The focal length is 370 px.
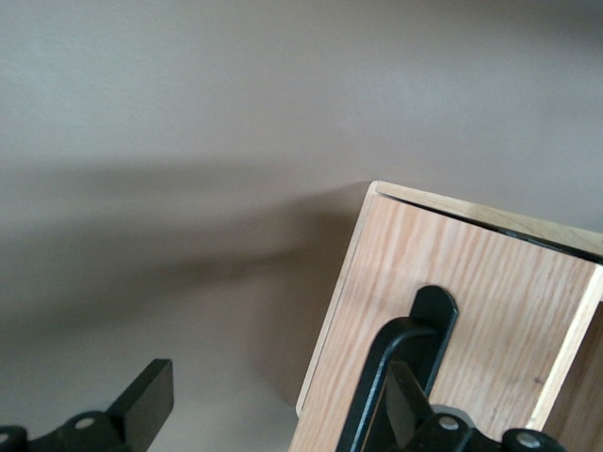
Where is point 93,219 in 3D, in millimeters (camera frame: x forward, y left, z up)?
(343, 198, 11)

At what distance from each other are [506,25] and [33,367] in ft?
2.344

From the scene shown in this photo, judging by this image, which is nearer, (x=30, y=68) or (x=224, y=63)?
(x=30, y=68)

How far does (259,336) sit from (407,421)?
0.374m

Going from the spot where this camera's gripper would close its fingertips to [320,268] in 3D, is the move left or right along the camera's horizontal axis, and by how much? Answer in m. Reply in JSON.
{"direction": "right", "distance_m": 0.034}

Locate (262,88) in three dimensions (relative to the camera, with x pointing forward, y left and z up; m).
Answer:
(0.382, 0.044, 0.149)

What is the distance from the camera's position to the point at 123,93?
12.82 inches

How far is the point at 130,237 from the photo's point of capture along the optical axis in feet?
1.192

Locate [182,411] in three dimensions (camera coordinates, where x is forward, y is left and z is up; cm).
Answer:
(44.8, 15.0, -22.3)

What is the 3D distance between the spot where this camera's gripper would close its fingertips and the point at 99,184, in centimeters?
26.6

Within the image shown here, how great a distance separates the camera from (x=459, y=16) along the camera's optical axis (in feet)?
1.549

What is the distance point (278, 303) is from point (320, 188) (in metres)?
0.156

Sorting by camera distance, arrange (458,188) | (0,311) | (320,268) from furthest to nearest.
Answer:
1. (458,188)
2. (320,268)
3. (0,311)

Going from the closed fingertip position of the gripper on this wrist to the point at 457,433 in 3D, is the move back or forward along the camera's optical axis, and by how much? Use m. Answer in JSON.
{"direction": "back", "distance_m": 0.066}

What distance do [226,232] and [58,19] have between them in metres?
0.234

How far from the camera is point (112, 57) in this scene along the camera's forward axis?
314 mm

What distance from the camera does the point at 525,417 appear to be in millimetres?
267

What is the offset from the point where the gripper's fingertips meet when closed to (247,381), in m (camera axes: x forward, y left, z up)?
(0.319, 0.063, -0.147)

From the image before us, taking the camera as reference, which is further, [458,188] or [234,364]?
[458,188]

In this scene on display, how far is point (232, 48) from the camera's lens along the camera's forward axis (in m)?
0.357

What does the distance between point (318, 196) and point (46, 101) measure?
0.283 meters

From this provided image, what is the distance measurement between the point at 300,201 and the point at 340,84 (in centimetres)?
14.4

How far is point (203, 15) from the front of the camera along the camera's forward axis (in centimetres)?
33.8

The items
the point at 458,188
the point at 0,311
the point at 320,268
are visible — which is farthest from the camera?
the point at 458,188

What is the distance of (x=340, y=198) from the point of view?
0.466 m

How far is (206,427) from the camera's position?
472 mm

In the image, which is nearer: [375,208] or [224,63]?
[224,63]
